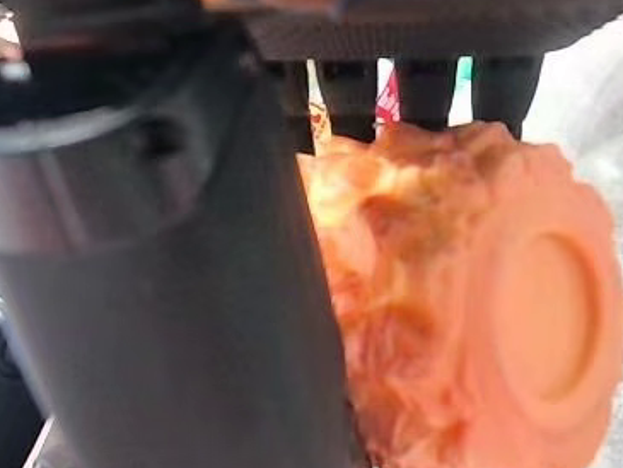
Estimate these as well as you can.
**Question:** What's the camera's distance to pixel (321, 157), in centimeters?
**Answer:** around 10.7 centimeters

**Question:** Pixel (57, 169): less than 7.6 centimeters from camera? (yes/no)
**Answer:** yes

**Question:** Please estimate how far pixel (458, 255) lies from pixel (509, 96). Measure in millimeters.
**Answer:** around 41 millimeters

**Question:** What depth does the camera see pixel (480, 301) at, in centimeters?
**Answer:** around 8.4 centimeters

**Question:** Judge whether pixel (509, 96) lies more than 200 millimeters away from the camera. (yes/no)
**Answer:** no

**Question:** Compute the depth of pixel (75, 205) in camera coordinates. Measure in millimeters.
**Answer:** around 48 millimeters

